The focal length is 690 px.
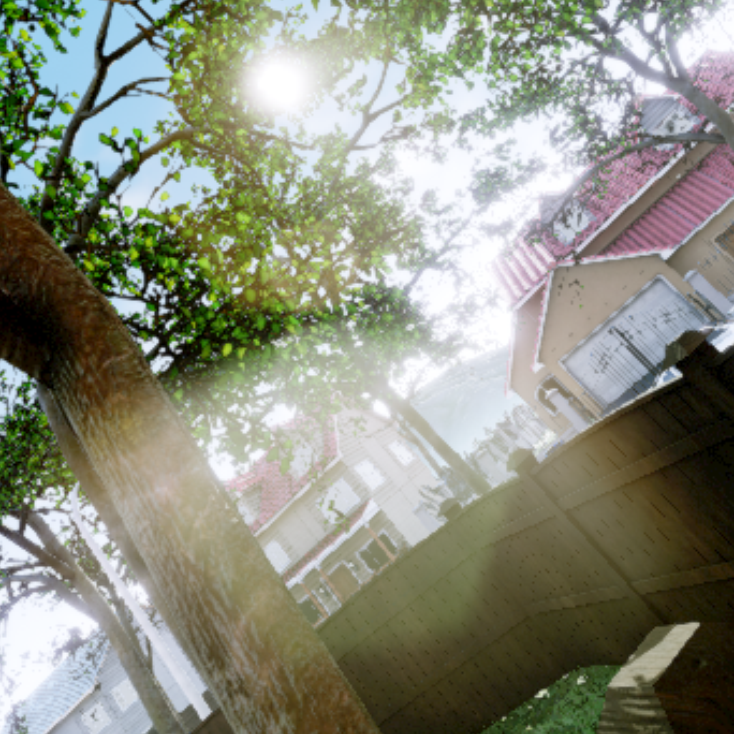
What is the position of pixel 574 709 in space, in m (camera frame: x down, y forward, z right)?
(3.85, 8.33, 2.31)

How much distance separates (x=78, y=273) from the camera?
335 centimetres

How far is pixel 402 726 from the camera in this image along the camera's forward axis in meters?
10.3

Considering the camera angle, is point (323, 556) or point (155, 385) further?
point (323, 556)

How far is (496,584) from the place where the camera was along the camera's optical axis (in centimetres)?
962

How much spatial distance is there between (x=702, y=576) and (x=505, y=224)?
71.5 feet

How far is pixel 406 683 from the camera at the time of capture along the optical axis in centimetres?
1023

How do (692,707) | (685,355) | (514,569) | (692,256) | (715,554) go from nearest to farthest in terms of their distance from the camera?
(692,707), (685,355), (715,554), (514,569), (692,256)

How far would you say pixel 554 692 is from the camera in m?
9.51

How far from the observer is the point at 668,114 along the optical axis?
31708mm

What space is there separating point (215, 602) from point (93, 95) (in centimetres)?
1096

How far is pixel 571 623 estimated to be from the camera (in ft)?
28.8

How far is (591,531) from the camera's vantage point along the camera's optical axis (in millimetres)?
7266

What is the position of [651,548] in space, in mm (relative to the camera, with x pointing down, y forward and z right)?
(1632, 6664, 2579)

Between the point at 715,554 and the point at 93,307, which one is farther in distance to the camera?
the point at 715,554

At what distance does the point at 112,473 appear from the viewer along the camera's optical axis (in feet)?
9.73

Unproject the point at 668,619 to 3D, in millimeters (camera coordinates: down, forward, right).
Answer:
(2419, 7134, 2900)

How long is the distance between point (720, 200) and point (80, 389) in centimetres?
3181

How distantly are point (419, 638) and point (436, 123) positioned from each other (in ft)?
55.8

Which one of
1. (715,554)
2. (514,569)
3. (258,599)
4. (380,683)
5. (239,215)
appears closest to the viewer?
(258,599)

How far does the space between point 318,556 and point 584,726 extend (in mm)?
24465

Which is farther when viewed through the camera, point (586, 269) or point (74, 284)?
point (586, 269)

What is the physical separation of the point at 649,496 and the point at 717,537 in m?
0.59
